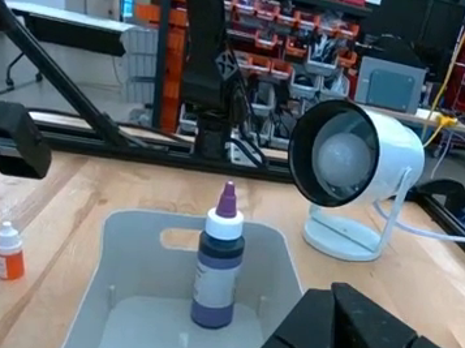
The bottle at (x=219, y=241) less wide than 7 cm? Yes
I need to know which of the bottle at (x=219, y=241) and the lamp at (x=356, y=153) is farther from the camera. The lamp
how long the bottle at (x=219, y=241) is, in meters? 0.120 m
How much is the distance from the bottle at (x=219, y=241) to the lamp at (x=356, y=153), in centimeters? 20.8 cm
